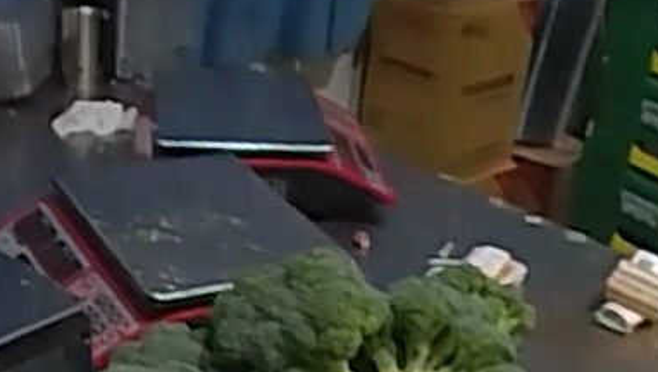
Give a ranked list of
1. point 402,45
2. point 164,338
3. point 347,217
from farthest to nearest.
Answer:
1. point 402,45
2. point 347,217
3. point 164,338

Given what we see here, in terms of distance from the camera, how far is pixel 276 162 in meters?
1.35

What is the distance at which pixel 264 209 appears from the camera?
1.17 metres

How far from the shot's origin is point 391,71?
2.47 metres

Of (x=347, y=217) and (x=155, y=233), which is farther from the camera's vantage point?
(x=347, y=217)

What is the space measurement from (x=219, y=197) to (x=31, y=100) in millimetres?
507

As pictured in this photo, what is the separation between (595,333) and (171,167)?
19.49 inches

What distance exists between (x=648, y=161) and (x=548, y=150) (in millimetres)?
422

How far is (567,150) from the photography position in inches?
104.99

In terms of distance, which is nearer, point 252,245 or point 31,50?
point 252,245

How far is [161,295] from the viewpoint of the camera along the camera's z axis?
1003mm

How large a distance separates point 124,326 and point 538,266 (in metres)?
0.55

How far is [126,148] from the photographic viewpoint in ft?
5.18

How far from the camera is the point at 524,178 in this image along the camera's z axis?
281.4 cm

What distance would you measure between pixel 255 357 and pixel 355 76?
71.22 inches

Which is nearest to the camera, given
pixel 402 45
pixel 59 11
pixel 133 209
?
pixel 133 209

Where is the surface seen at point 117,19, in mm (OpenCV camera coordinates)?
(-321, -253, 1727)

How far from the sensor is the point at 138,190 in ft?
3.94

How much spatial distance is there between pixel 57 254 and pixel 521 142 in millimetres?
1744

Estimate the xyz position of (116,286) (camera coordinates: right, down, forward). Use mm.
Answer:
(-194, 92, 1037)

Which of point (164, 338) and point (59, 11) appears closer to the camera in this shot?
point (164, 338)

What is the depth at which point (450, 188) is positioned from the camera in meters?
1.50

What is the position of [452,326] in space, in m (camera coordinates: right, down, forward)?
(0.095, 0.109, 0.895)
